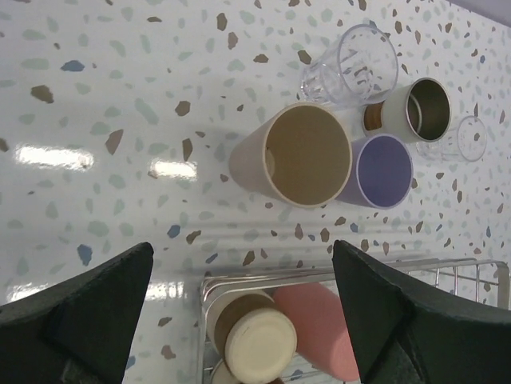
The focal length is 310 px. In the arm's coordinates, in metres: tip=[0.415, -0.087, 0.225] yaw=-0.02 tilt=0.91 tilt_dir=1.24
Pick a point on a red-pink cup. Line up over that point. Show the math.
Red-pink cup: at (313, 307)
Where the gripper would land: (180, 216)
Offset right in the image ≈ 0.110 m
Offset up in the image ≈ -0.081 m
Image right, in the arm's axes = (cos(yaw), sin(yaw)) = (cos(-0.02), sin(-0.02)) = (1.000, -0.020)
Image up, in the arm's axes = (-sin(yaw), cos(yaw)) = (0.020, 1.000)
Move = offset right * image right + offset up * image up = 0.110 * (1.000, -0.020) + (-0.081) * (0.020, 1.000) = (0.108, -0.083) m
Target = tip + move = (0.415, -0.087) + (0.108, -0.083) = (0.523, -0.170) m
Length of the move = sqrt(0.108^2 + (-0.083)^2) = 0.136 m
Lined up before the move (within 0.02 m)? 0.136 >= 0.02, so no
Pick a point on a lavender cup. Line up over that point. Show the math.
Lavender cup: at (380, 179)
Where the gripper would land: (180, 216)
Offset right in the image ≈ 0.216 m
Offset up in the image ≈ 0.044 m
Image right, in the arm's axes = (cos(yaw), sin(yaw)) = (cos(-0.02), sin(-0.02)) = (1.000, -0.020)
Image up, in the arm's axes = (-sin(yaw), cos(yaw)) = (0.020, 1.000)
Move = offset right * image right + offset up * image up = 0.216 * (1.000, -0.020) + 0.044 * (0.020, 1.000) = (0.217, 0.040) m
Target = tip + move = (0.415, -0.087) + (0.217, 0.040) = (0.632, -0.047) m
Length of the move = sqrt(0.217^2 + 0.040^2) = 0.221 m
Lined up before the move (within 0.02 m)? 0.221 >= 0.02, so no
